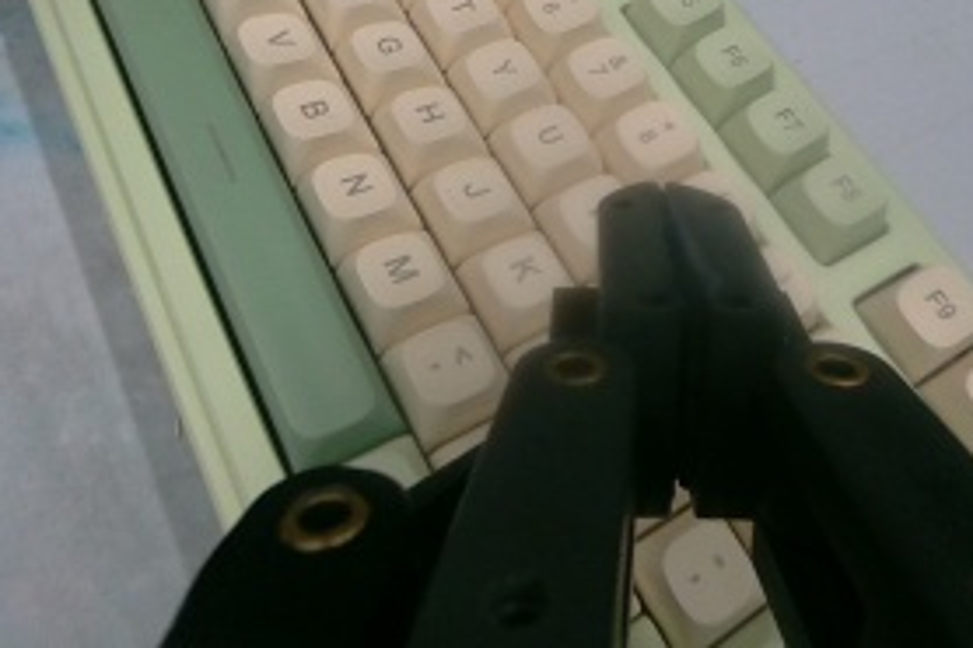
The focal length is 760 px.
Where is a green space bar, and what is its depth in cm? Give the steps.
Location: (306, 355)
Endpoints: (186, 216), (278, 173)
Size in the image = √((278 - 186)² + (216 - 173)²) = 102 px
True size ≈ 1.7 cm
Depth = focal length · true size / size in the image = 760 · 1.7 / 102 = 12.7 cm
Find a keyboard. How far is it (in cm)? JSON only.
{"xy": [393, 36], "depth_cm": 15.6}
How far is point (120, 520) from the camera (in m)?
0.13
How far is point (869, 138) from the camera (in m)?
0.22
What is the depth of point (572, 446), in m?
0.06
